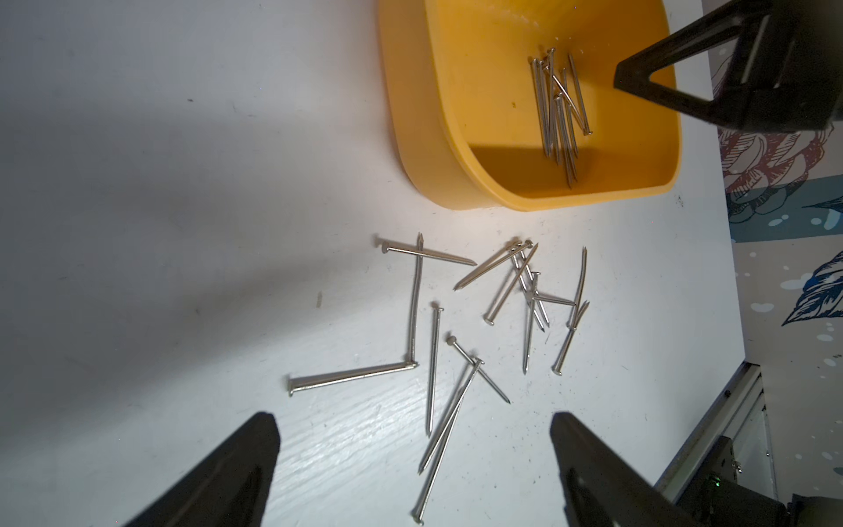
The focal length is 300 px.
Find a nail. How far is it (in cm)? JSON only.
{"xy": [303, 383], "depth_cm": 14.8}
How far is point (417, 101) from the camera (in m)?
0.138
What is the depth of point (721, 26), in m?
0.148
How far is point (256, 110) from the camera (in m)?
0.143
